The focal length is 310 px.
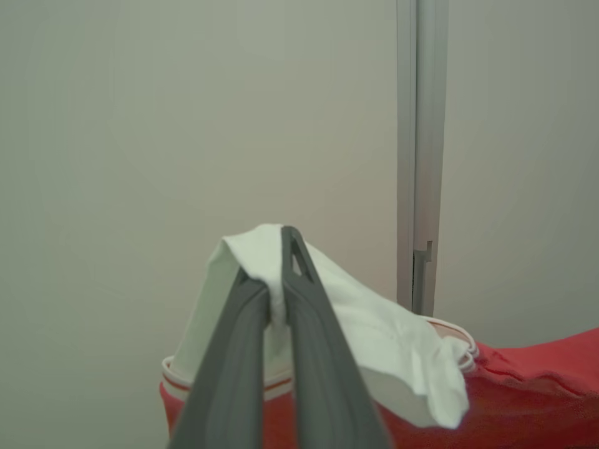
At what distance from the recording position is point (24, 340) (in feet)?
1.208

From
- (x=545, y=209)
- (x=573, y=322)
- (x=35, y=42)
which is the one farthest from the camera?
(x=573, y=322)

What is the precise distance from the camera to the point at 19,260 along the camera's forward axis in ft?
1.111

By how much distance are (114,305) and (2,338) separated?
15.3 centimetres

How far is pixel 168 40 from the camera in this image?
306 mm

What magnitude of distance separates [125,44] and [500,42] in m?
0.455

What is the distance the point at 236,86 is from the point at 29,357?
17.39 inches

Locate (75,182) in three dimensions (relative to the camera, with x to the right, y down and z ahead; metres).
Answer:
(-0.254, -0.048, 0.328)

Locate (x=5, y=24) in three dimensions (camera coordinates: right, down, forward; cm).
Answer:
(-29.4, -20.1, 26.8)

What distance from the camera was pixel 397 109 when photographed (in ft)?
1.263

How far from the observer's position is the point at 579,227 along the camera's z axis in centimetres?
51.1

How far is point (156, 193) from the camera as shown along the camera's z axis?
0.351 m

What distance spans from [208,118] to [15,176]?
0.224 m

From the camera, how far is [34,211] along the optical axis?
1.072 feet

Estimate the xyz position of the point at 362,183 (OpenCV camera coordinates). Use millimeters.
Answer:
(83, -55, 404)

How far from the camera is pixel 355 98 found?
369 mm

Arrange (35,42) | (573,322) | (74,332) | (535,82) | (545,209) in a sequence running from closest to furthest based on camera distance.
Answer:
(35,42) → (74,332) → (535,82) → (545,209) → (573,322)

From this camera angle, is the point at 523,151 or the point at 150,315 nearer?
the point at 150,315

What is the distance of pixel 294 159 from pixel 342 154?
0.062m

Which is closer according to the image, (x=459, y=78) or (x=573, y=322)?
(x=459, y=78)

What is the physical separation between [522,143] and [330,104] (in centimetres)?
29.2

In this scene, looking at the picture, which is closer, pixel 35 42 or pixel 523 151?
pixel 35 42

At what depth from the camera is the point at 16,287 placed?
1.137 ft
